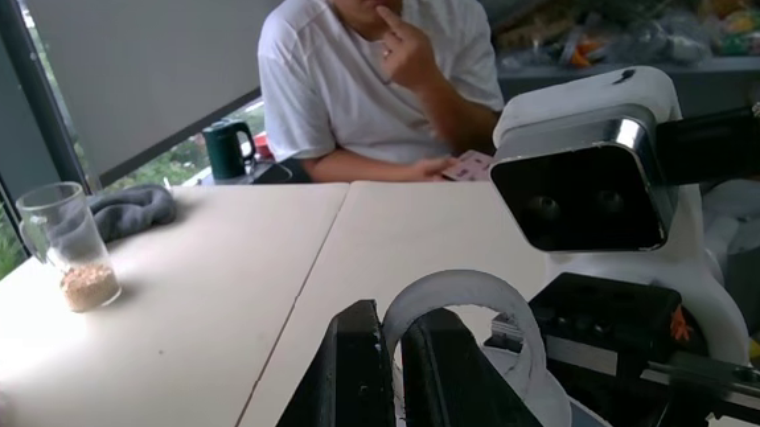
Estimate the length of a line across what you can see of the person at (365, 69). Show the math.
Physical size ≈ 46.3 cm
Opposite edges: (259, 71), (496, 68)
Size in pixels = √((496 − 259)² + (71 − 68)²) = 237 px
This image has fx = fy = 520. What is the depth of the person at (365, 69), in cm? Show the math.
Depth = focal length × physical size / size in pixels = 520 × 46.3 / 237 = 101.6 cm
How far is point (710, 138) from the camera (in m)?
0.123
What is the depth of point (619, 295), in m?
0.149
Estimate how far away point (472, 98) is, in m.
1.014
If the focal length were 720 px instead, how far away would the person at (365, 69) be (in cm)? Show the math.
Depth = focal length × physical size / size in pixels = 720 × 46.3 / 237 = 140.7 cm
